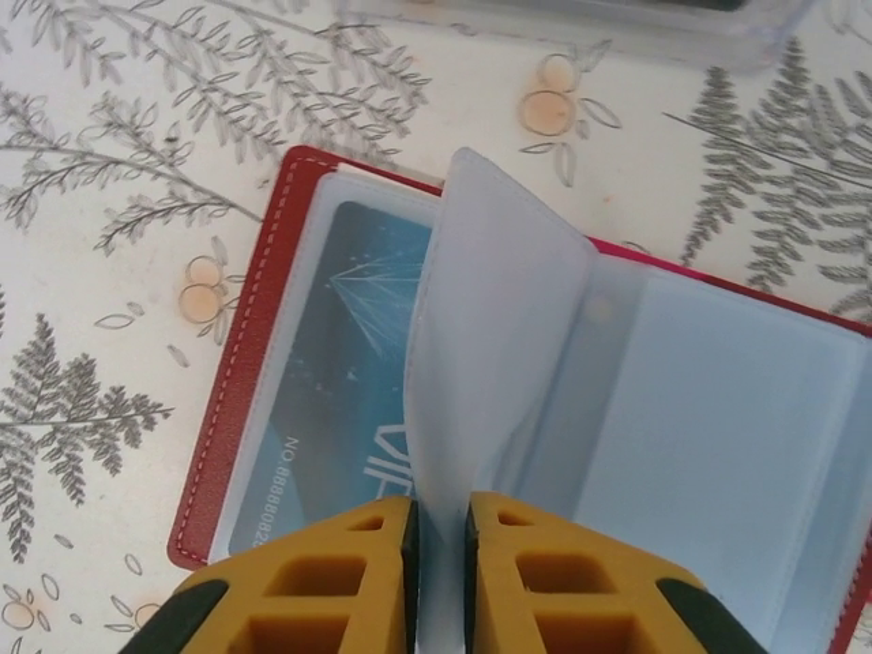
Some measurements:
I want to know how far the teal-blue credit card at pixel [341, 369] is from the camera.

About 12.5 centimetres.

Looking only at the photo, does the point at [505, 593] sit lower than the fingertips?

Yes.

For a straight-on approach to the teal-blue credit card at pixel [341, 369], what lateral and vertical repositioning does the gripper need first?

Left 2.3 centimetres, up 0.8 centimetres.

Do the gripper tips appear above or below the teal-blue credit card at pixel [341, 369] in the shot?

Below.

